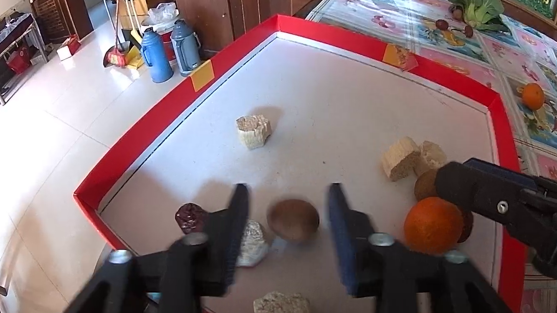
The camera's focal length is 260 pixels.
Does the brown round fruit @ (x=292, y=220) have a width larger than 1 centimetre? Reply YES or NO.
YES

